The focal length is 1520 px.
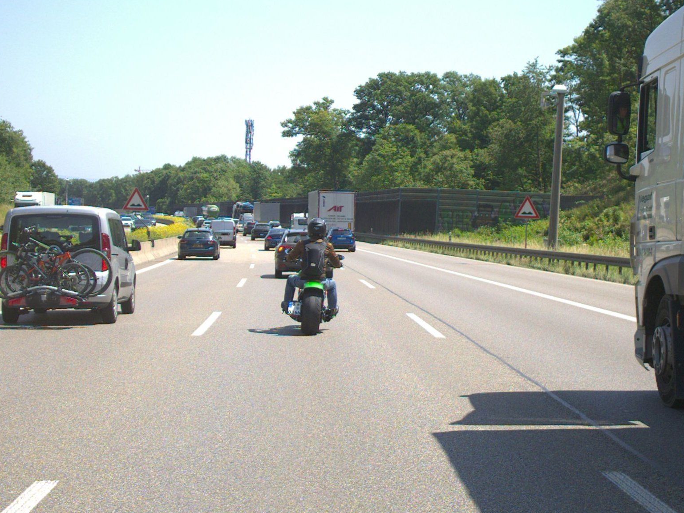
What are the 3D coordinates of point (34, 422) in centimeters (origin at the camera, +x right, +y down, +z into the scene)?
(-239, 128, 1183)

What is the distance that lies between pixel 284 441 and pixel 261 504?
241 cm

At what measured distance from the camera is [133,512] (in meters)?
8.12

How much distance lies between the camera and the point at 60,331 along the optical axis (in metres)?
21.7

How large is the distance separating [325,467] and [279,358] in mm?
7980

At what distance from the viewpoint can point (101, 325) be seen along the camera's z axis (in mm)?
23011

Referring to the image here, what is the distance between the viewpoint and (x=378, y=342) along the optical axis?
20.0 m

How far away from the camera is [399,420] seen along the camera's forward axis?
1205 centimetres

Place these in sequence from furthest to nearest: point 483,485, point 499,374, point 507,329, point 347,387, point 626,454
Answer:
1. point 507,329
2. point 499,374
3. point 347,387
4. point 626,454
5. point 483,485

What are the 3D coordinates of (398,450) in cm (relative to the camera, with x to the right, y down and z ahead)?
(39, 133, 1054)

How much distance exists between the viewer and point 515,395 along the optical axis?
14063 mm

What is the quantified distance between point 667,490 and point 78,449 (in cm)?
396

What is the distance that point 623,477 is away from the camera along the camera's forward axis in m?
9.54

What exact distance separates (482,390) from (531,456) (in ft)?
13.7

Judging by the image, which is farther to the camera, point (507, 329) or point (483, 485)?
point (507, 329)

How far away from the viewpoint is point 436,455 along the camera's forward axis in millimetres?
10445

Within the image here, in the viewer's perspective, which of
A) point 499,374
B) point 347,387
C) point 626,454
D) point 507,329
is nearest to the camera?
point 626,454

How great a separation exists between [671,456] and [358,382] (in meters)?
5.10

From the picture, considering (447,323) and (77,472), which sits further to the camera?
(447,323)

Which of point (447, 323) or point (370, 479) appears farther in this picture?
point (447, 323)

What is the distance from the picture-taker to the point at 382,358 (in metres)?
17.8

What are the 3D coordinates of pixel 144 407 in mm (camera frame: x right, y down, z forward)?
(-1663, 1263, 12827)

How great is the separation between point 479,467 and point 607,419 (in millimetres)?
2960
